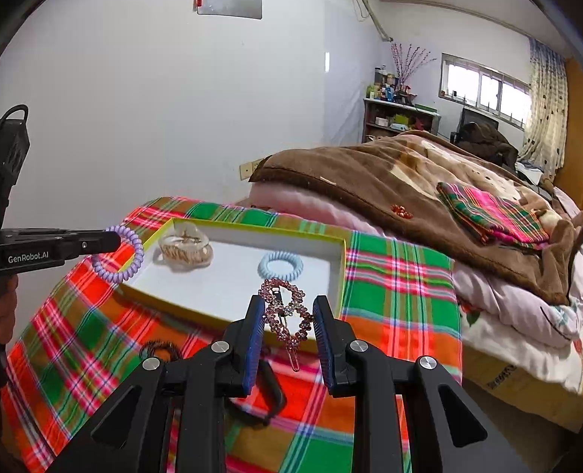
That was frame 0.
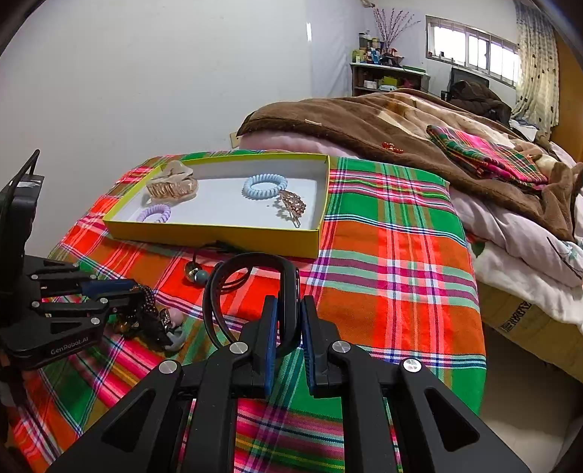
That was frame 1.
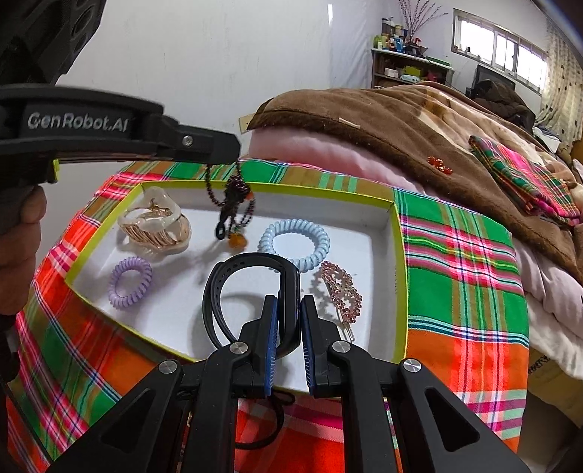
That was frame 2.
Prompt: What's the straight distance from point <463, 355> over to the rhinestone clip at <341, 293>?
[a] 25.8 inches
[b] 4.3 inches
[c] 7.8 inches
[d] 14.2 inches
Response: b

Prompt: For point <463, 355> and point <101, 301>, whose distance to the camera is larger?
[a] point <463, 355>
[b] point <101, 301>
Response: b

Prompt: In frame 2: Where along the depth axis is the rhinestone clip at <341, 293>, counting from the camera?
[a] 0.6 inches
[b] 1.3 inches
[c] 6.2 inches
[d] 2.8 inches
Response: c

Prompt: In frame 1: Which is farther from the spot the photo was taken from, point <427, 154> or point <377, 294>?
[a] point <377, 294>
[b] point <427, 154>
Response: b

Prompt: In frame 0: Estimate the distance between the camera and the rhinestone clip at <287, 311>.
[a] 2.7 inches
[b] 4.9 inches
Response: b

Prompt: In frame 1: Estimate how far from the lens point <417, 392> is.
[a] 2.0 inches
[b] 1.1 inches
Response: a

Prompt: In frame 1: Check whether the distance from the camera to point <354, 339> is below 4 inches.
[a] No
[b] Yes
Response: a

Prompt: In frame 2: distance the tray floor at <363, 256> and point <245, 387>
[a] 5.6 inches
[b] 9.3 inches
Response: a

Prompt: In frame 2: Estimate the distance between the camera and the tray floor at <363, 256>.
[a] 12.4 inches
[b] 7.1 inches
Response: b

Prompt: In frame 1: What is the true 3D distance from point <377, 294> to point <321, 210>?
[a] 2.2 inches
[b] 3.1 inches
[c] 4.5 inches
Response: c

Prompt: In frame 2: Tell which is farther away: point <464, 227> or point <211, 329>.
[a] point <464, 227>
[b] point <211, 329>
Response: a

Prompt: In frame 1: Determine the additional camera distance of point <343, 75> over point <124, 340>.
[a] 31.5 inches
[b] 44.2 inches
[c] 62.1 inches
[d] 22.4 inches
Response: c

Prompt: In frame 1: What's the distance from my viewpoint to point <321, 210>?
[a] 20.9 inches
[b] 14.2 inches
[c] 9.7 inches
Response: c

